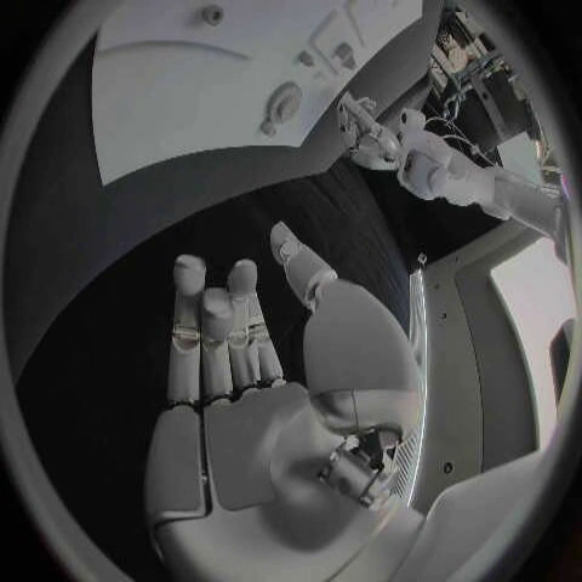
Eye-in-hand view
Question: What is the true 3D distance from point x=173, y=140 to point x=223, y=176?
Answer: A string stretched from point x=173, y=140 to point x=223, y=176 would measure 0.141 meters.

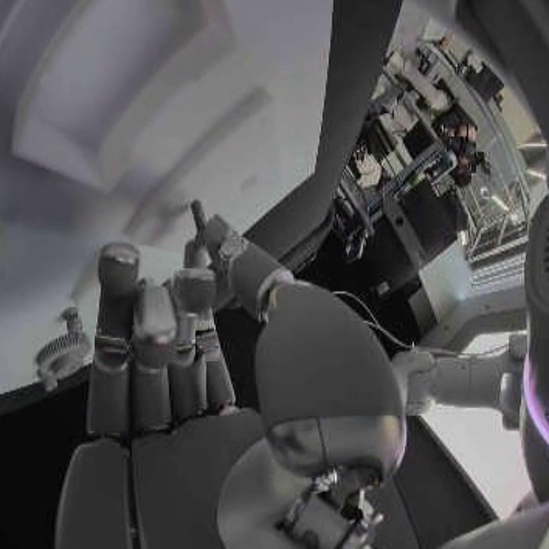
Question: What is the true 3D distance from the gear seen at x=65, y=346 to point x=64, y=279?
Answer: A string stretched from the gear seen at x=65, y=346 to point x=64, y=279 would measure 0.084 meters.

